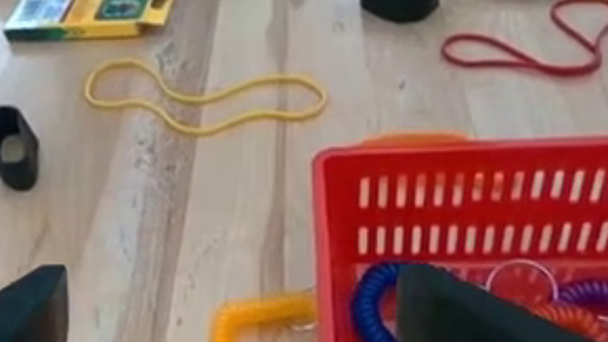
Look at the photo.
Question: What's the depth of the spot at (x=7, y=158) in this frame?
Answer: About 13.9 inches.

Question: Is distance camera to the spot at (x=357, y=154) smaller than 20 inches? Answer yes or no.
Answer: Yes.

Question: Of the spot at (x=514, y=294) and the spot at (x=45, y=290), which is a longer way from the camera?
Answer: The spot at (x=514, y=294).

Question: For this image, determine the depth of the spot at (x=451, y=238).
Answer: About 11.6 inches.

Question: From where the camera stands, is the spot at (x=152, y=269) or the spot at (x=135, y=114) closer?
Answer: The spot at (x=152, y=269).

